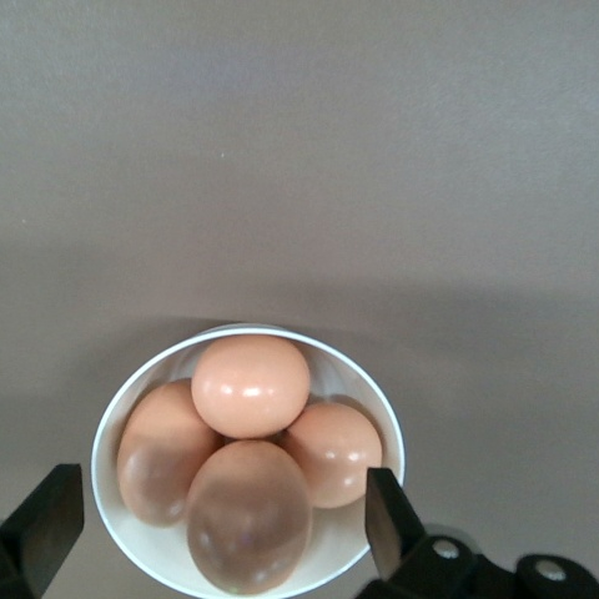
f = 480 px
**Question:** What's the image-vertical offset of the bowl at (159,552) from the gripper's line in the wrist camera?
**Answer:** Down 46 millimeters

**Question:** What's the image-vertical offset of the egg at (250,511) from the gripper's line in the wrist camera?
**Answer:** Down 7 millimeters

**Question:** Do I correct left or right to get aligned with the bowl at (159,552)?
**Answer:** Left

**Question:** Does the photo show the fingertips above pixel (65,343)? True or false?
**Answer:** False

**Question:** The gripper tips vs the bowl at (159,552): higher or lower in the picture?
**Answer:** Higher

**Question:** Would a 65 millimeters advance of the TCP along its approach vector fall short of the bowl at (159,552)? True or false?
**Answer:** False

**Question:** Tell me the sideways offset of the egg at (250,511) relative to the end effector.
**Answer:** Right 8 millimeters

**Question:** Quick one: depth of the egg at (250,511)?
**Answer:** 156 millimeters

